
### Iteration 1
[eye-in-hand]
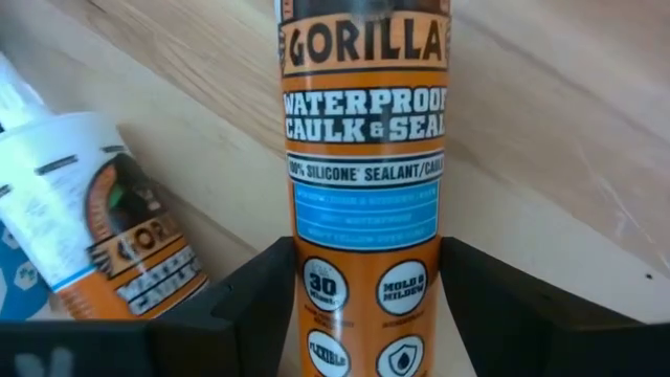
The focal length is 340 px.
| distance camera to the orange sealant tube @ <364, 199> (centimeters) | 8.2 |
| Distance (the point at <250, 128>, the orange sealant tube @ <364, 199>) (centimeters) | 6.7 |
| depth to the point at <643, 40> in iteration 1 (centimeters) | 9.8 |

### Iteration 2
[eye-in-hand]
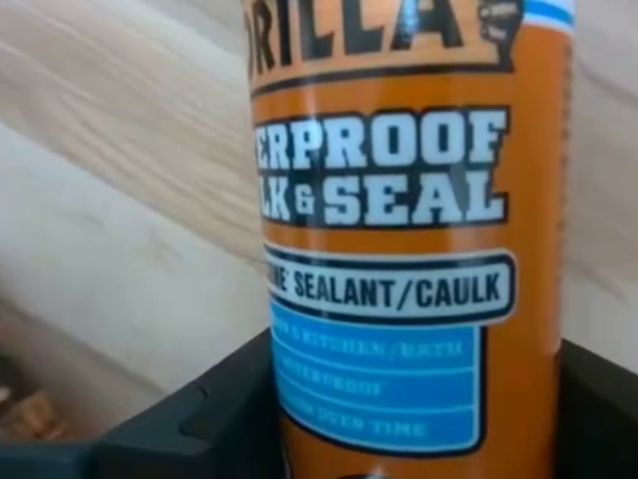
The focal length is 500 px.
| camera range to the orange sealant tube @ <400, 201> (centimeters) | 5.6 |
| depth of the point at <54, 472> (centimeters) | 3.7 |
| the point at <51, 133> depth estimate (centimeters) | 13.6 |

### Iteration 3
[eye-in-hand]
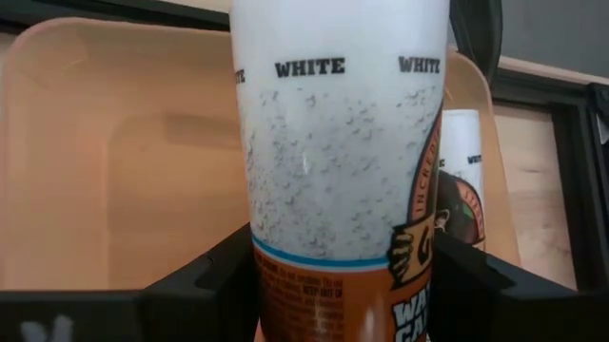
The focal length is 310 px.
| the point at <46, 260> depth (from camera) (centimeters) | 13.9 |
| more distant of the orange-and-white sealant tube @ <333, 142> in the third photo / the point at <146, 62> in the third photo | point at <146, 62> in the third photo |
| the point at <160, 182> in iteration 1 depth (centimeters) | 14.5 |
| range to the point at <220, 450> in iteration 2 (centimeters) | 6.2 |
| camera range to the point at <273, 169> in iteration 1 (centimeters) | 13.3 |
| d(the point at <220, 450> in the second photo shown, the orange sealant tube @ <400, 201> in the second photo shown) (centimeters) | 3.7 |
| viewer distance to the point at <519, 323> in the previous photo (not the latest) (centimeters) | 5.9 |
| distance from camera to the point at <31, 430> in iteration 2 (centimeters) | 12.2 |
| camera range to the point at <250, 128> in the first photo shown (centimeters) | 13.0 |
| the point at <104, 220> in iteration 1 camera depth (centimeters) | 12.1 |
